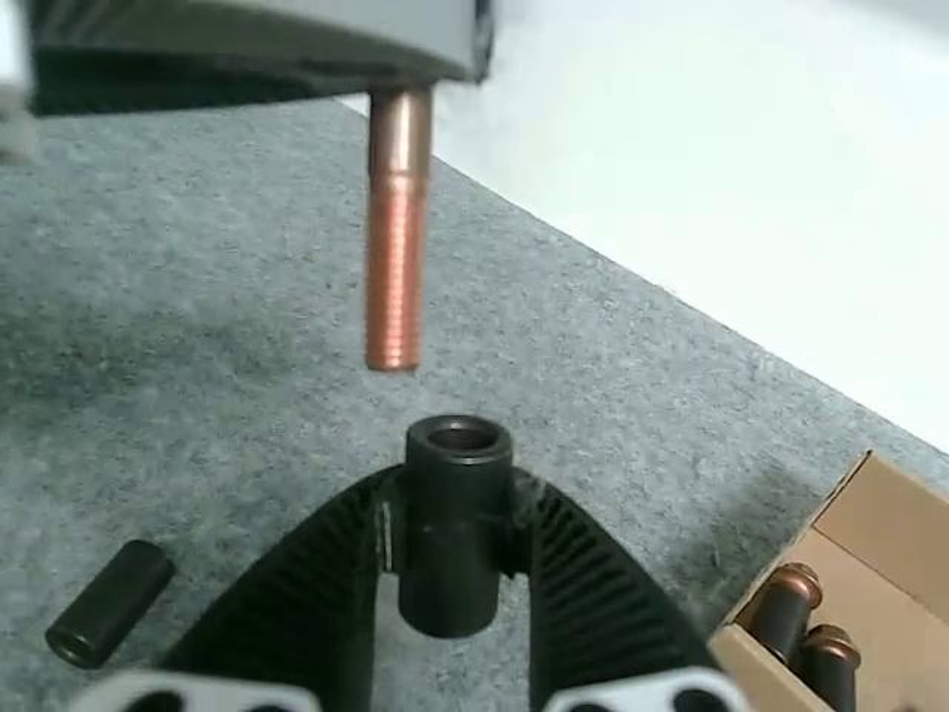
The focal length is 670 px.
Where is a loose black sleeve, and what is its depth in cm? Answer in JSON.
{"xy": [108, 600], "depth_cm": 19.2}
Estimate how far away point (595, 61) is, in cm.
46.7
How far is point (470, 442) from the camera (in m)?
0.127
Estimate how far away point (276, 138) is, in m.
0.512
